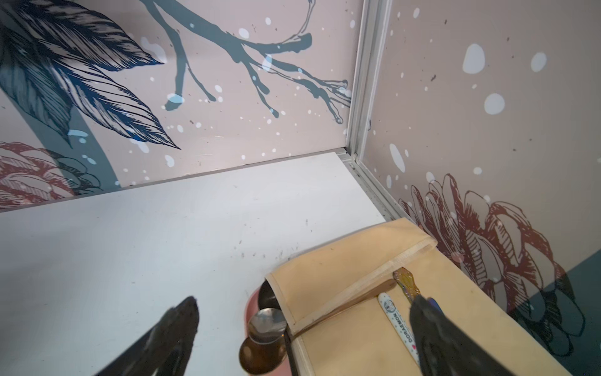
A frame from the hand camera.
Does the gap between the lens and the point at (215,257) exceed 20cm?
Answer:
yes
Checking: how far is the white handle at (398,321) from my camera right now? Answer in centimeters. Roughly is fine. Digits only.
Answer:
25
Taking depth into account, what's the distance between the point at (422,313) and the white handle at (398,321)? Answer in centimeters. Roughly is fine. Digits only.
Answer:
20
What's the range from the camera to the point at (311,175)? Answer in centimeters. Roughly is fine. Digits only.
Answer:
48
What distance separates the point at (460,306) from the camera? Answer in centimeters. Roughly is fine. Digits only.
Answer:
26
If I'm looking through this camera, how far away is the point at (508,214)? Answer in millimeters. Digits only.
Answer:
270
